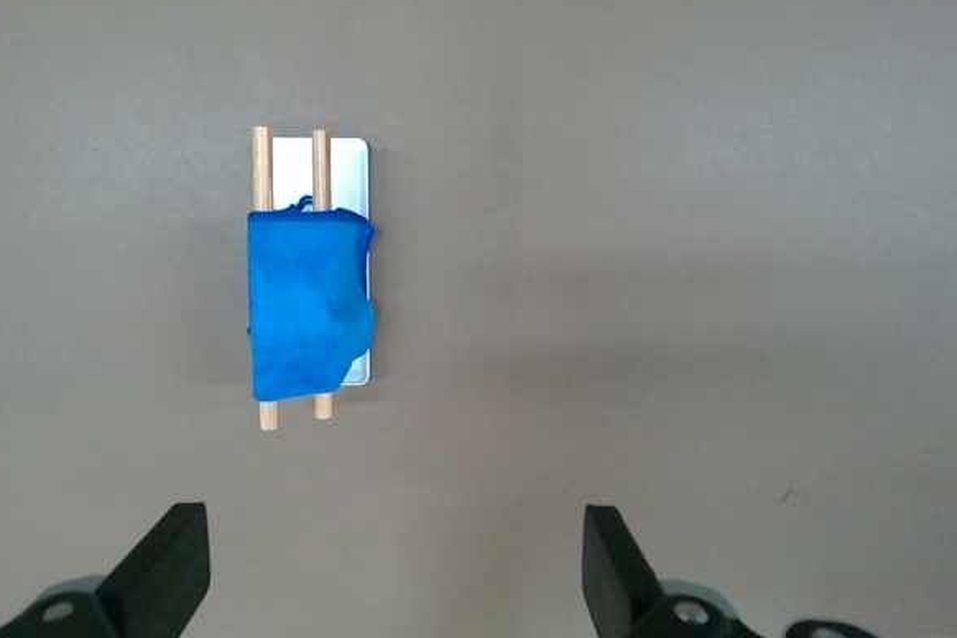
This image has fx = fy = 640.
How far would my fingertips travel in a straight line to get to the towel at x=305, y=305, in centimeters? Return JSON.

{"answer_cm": 36.5}

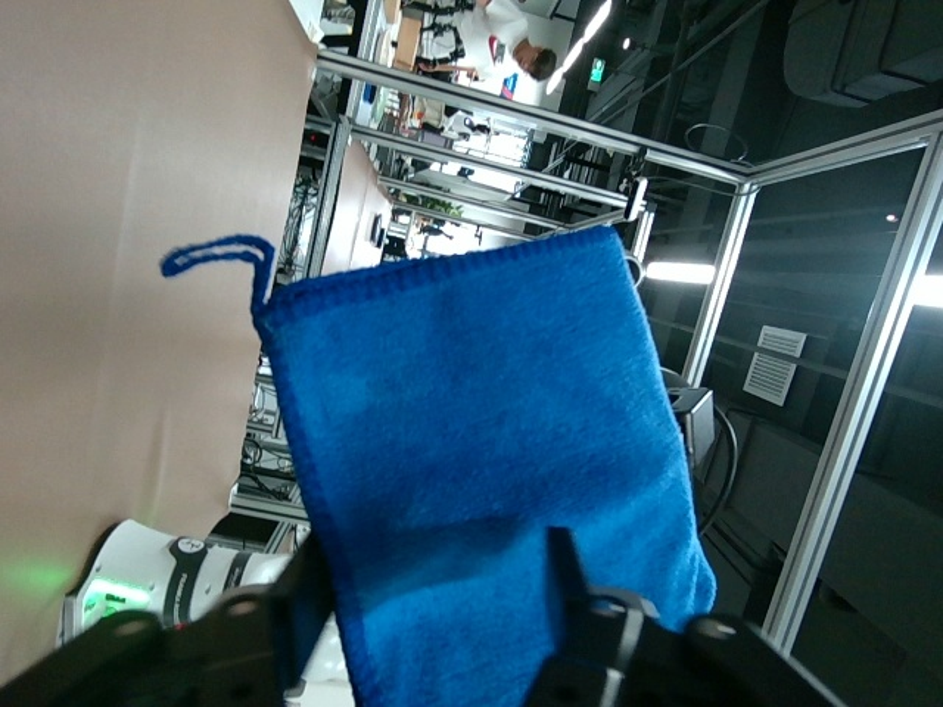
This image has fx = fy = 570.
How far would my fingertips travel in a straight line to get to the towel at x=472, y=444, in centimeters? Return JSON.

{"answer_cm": 4.1}

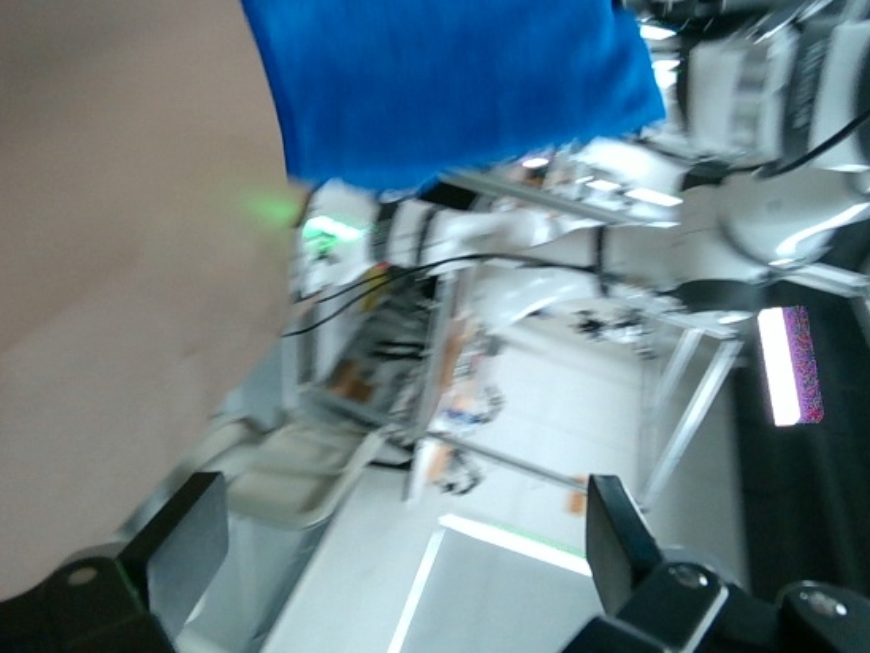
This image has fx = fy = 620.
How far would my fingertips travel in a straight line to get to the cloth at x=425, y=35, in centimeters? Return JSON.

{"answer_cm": 19.1}

